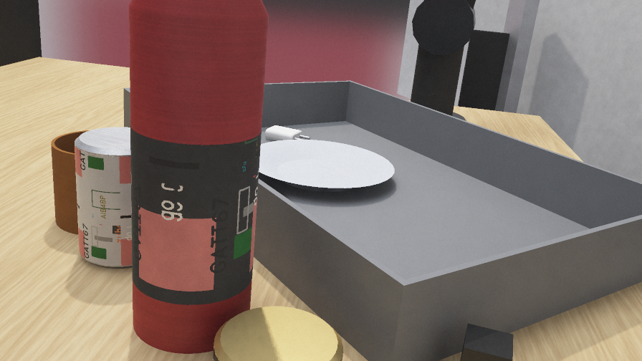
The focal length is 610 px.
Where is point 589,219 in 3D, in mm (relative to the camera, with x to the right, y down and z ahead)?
(316, 46, 717)

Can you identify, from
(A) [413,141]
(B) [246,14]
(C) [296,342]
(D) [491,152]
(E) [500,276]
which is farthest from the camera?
(A) [413,141]

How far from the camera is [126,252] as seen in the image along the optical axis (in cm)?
52.5

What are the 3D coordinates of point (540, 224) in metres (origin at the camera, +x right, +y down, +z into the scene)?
(0.258, 0.052, 0.715)

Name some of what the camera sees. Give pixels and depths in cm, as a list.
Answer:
- plug (284, 134): 92.2 cm
- plate (323, 165): 83.4 cm

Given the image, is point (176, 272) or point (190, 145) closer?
point (190, 145)

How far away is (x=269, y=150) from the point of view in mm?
838

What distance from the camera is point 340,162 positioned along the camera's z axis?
85.0cm

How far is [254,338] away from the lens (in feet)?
1.300

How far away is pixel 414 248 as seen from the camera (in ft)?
2.041

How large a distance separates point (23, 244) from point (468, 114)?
3.048 ft

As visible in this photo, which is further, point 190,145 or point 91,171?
point 91,171

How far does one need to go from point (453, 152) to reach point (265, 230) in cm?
42.1

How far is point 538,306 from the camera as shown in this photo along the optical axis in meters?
0.507

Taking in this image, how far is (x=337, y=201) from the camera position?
72.3cm

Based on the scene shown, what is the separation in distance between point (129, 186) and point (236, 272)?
14.0 cm

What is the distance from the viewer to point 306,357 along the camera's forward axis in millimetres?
383

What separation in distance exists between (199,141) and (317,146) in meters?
0.504
